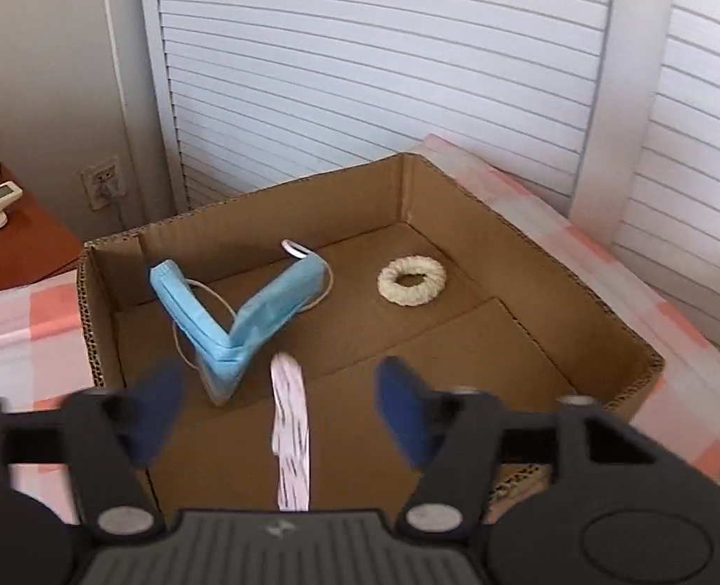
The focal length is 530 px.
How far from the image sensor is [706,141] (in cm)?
35.2

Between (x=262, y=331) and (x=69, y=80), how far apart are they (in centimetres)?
75.4

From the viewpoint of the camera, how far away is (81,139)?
0.826m

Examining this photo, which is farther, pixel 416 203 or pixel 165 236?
pixel 416 203

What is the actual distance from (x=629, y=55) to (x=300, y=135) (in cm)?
47.4

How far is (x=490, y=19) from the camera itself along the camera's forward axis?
0.450 metres

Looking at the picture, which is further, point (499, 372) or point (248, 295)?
point (248, 295)

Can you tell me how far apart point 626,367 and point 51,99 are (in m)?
0.898

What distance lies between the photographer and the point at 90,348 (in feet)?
0.779

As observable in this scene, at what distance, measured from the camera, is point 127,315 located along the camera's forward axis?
337mm

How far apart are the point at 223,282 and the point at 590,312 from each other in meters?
0.245

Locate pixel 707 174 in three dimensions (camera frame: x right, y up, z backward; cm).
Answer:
(30.0, 8.8, -36.6)

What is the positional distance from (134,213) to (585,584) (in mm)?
1088

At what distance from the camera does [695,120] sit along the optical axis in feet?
1.146

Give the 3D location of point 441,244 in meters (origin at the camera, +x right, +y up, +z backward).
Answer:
(0.062, 0.035, -0.394)

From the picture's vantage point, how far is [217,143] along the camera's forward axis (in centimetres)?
85.3

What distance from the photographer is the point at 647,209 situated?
0.421m

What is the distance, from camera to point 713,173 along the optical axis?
36.2 centimetres

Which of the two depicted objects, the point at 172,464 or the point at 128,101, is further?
the point at 128,101

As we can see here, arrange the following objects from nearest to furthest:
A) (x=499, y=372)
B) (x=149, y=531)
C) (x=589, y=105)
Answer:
(x=149, y=531) → (x=499, y=372) → (x=589, y=105)

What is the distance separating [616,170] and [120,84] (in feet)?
2.692

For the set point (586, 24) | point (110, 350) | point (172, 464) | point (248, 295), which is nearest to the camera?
point (172, 464)

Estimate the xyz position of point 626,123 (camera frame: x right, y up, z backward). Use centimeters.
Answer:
(23.3, 13.5, -39.0)
